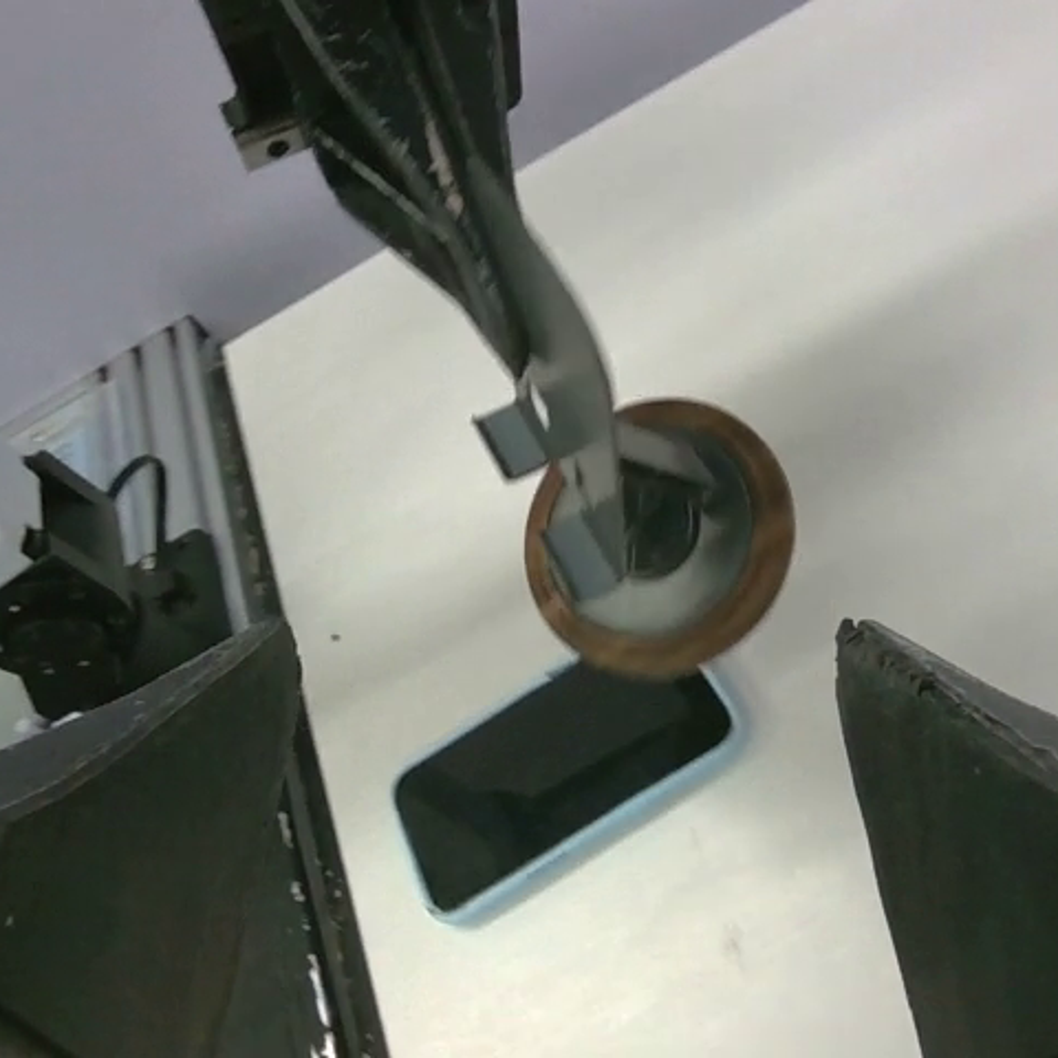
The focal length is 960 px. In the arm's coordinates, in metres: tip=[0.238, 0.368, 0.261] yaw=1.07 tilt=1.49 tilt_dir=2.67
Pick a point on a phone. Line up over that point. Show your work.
Phone: pixel (569, 765)
Where the gripper would land: (793, 945)
Gap right in the picture ≈ -0.082 m
Gap up in the picture ≈ 0.074 m
Picture right, in the arm's axes = (cos(yaw), sin(yaw)) = (cos(1.07), sin(1.07)) = (0.480, 0.877)
Picture up, in the arm's axes = (-sin(yaw), cos(yaw)) = (-0.877, 0.480)
Move = gap right × picture right + gap up × picture up = -0.082 × (0.480, 0.877) + 0.074 × (-0.877, 0.480) = (-0.104, -0.036) m
Target = tip + move = (0.238, 0.368) + (-0.104, -0.036) = (0.134, 0.332) m
Length of the move = √((-0.104)² + (-0.036)²) = 0.110 m
Lined up before the move (within 0.02 m)? 0.110 ≥ 0.02, so no
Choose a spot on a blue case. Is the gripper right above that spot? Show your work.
Blue case: pixel (640, 810)
Where the gripper would land: (793, 945)
Gap right in the picture ≈ -0.053 m
Gap up in the picture ≈ 0.053 m
Picture right, in the arm's axes = (cos(yaw), sin(yaw)) = (cos(1.07), sin(1.07)) = (0.480, 0.877)
Picture up, in the arm's axes = (-sin(yaw), cos(yaw)) = (-0.877, 0.480)
Move = gap right × picture right + gap up × picture up = -0.053 × (0.480, 0.877) + 0.053 × (-0.877, 0.480) = (-0.072, -0.021) m
Target = tip + move = (0.238, 0.368) + (-0.072, -0.021) = (0.166, 0.347) m
Length of the move = √((-0.072)² + (-0.021)²) = 0.075 m
Lined up (within 0.02 m)? 0.075 ≥ 0.02, so no
